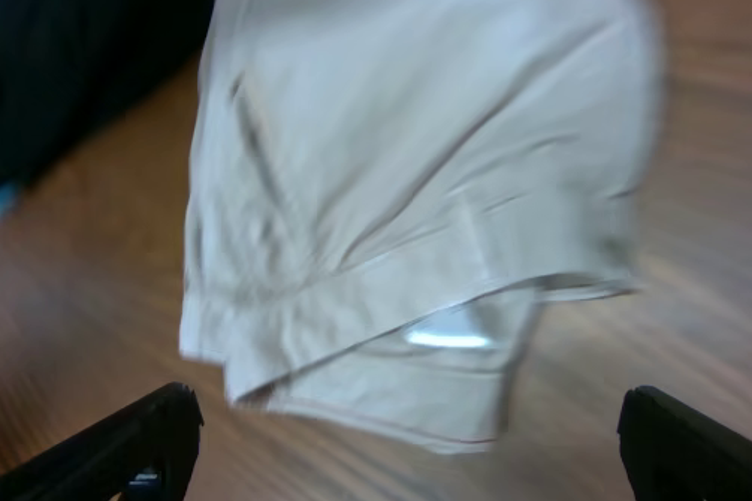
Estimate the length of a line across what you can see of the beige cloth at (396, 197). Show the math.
True span ≈ 25.0 cm
Edge pixels: (192, 183), (631, 215)
Span in the image = √((631 − 192)² + (215 − 183)²) = 440 px
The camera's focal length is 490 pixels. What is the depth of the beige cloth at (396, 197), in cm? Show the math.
Depth = focal length × true span / span in the image = 490 × 25.0 / 440 = 27.8 cm
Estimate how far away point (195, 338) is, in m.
0.279
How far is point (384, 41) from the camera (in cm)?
26.0
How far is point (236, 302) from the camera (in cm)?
26.7
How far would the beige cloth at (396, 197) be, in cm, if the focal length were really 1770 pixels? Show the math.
Depth = focal length × true span / span in the image = 1770 × 25.0 / 440 = 100.6 cm
